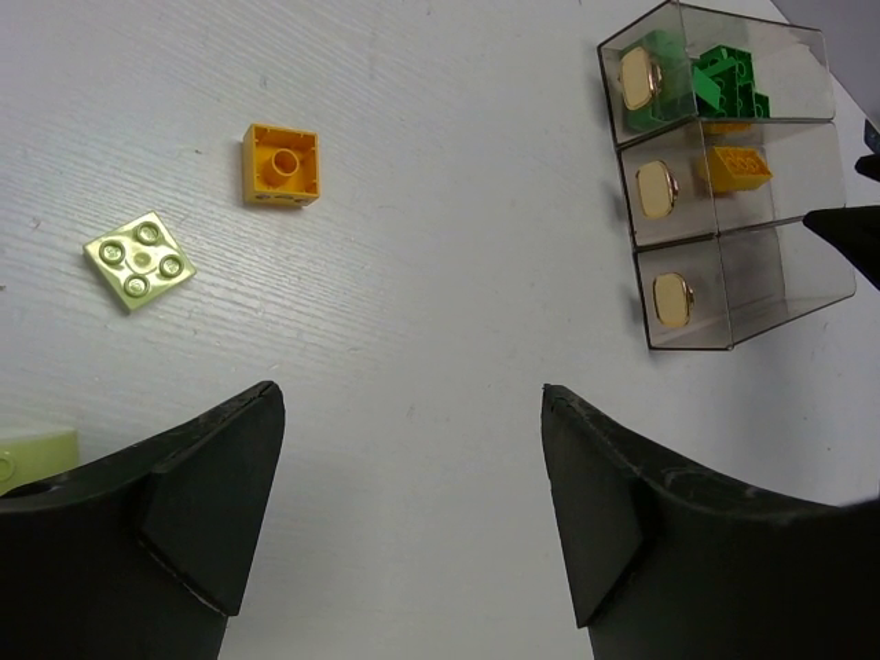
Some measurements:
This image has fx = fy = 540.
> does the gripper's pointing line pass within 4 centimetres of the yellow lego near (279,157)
No
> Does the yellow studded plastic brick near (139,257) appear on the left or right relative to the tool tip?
Left
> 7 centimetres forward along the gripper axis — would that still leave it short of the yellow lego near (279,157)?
Yes
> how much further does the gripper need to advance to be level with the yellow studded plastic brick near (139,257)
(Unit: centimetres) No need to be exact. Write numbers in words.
Eight centimetres
